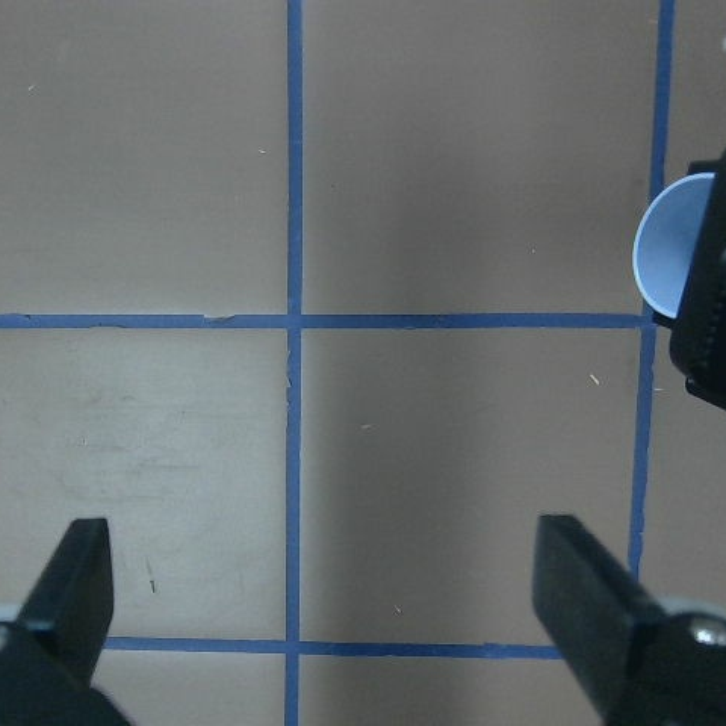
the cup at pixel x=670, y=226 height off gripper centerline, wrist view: 2.5 inches up
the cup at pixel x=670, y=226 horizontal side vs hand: Right
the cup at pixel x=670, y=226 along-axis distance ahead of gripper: 9.4 inches
